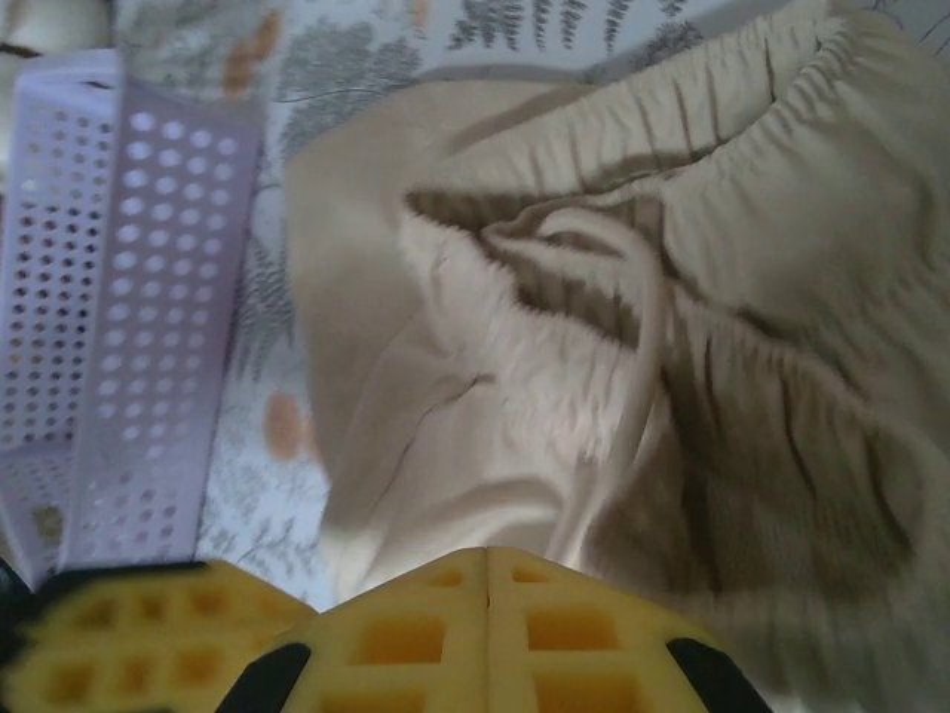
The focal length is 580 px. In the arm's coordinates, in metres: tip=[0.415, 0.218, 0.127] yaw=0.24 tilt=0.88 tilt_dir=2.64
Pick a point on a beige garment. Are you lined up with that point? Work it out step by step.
Beige garment: at (386, 282)
Where the gripper would land if lowered straight down: (653, 523)
Error right in the image ≈ -0.119 m
Error up in the image ≈ 0.083 m
Image right, in the arm's axes = (cos(yaw), sin(yaw)) = (cos(0.24), sin(0.24)) = (0.971, 0.238)
Image up, in the arm's axes = (-sin(yaw), cos(yaw)) = (-0.238, 0.971)
Move = error right × image right + error up × image up = -0.119 × (0.971, 0.238) + 0.083 × (-0.238, 0.971) = (-0.135, 0.052) m
Target = tip + move = (0.415, 0.218) + (-0.135, 0.052) = (0.280, 0.270) m
Distance to move = √((-0.135)² + 0.052²) = 0.145 m
Lined up (within 0.02 m)? 0.145 ≥ 0.02, so no
